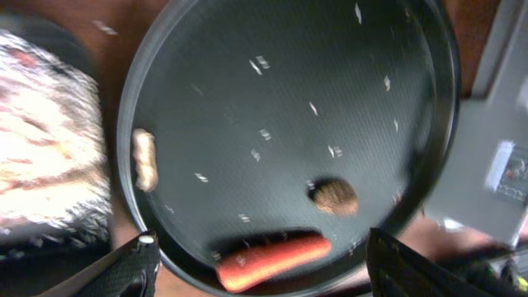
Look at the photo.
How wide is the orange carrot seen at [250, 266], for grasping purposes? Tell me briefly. The real width of the orange carrot seen at [250, 266] is roughly 3.0 centimetres.
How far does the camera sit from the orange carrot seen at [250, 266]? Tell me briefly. The orange carrot seen at [250, 266] is at a depth of 25.9 centimetres.
